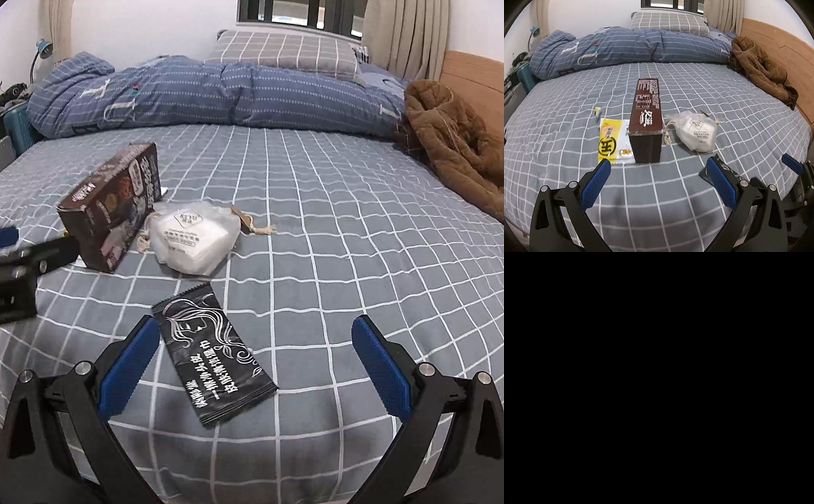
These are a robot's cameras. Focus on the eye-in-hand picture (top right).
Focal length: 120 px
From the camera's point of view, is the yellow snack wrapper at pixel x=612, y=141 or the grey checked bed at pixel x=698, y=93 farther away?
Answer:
the grey checked bed
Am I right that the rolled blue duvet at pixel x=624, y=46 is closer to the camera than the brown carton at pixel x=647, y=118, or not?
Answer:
no
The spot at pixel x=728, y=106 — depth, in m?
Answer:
The spot at pixel x=728, y=106 sits about 0.344 metres away.
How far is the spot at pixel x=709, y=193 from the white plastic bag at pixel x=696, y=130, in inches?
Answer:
About 4.7 inches apart.
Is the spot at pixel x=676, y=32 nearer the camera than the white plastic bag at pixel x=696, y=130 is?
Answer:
no
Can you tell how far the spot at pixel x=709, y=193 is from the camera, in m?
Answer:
Approximately 0.163 metres.
